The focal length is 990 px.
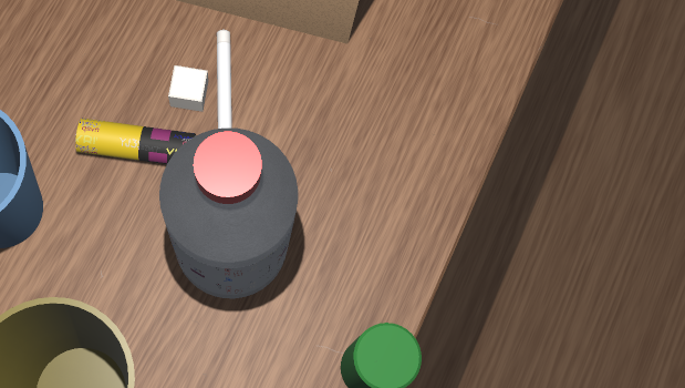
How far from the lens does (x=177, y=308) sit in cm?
58.8

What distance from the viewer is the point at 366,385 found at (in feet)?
1.702

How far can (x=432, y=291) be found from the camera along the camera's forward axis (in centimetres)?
60.6

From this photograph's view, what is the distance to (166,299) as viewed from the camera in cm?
58.9

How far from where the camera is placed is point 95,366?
0.571m

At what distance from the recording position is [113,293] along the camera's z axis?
1.925ft

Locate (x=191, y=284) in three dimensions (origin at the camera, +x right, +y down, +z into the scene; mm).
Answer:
(-90, 54, 593)

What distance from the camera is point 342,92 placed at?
2.074 ft

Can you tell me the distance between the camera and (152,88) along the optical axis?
0.620 metres

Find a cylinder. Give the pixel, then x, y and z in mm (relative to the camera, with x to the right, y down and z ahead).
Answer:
(381, 360), at (20, 87, 518)

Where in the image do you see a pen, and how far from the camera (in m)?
[224, 79], 0.617 m

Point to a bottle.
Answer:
(229, 210)

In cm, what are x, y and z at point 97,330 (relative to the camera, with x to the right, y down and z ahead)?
(-12.8, 7.2, 51.8)
